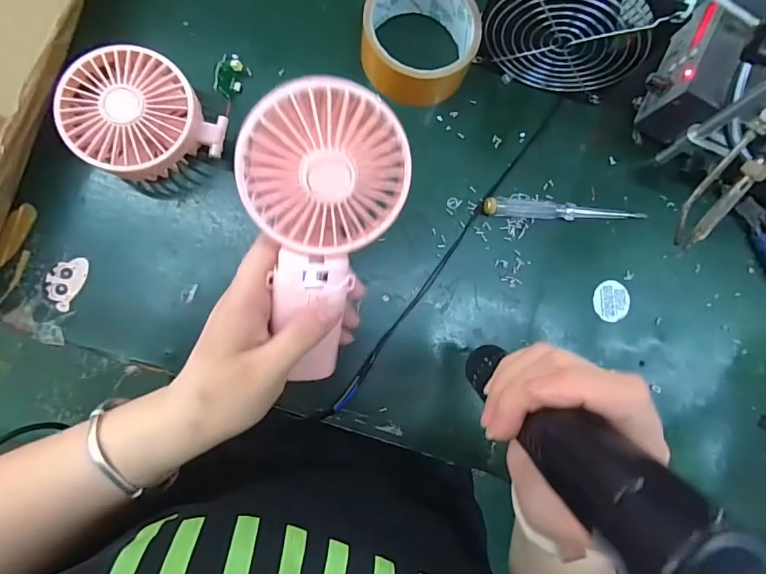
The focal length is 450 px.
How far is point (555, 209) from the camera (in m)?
0.368
